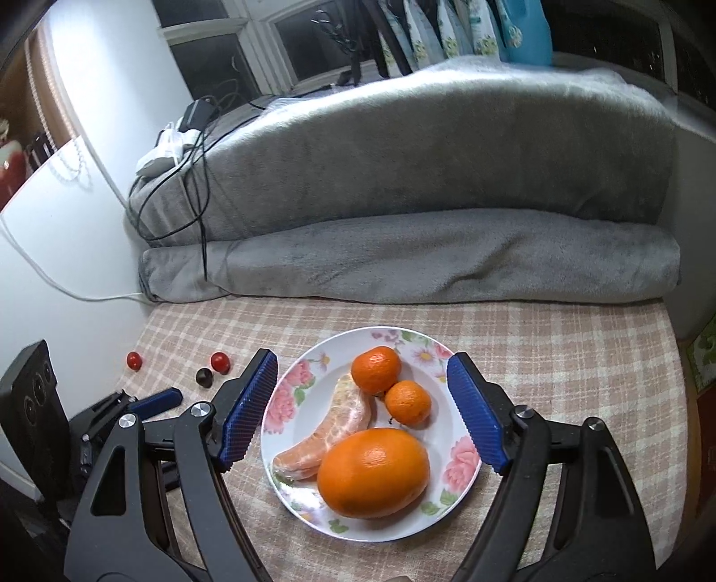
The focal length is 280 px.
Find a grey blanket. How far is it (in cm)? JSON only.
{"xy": [453, 255], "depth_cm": 25.6}
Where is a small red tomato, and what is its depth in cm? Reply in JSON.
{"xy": [219, 360], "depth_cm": 29.3}
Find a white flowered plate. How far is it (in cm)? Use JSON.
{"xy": [299, 403], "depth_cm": 22.7}
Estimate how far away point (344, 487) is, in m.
0.130
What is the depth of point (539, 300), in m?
0.236
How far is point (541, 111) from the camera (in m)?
0.157
